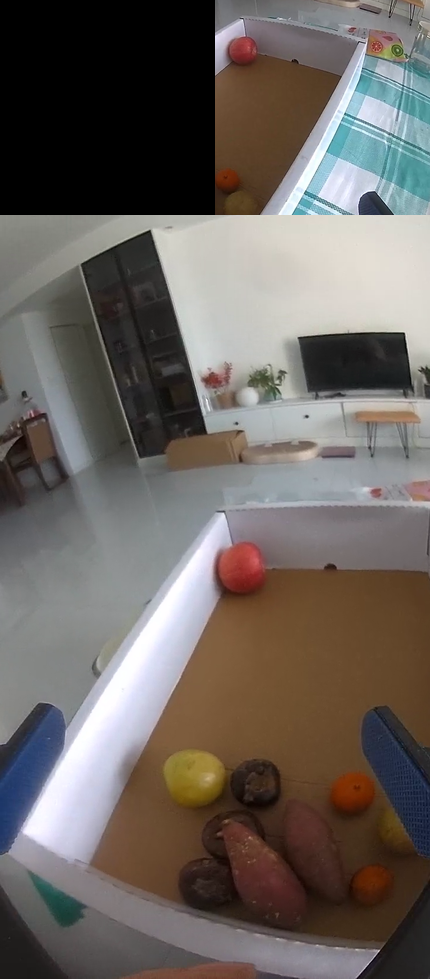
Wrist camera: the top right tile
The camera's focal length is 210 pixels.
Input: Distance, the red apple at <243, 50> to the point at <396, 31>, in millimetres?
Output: 2016
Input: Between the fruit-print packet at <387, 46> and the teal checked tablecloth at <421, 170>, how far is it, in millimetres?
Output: 356
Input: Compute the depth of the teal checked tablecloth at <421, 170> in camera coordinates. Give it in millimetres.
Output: 340
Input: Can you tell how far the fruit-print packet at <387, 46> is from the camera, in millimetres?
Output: 568
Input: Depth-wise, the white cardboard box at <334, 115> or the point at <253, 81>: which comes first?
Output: white cardboard box at <334, 115>
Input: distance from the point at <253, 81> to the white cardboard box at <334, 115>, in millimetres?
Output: 246
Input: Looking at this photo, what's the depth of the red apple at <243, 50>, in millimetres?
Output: 448
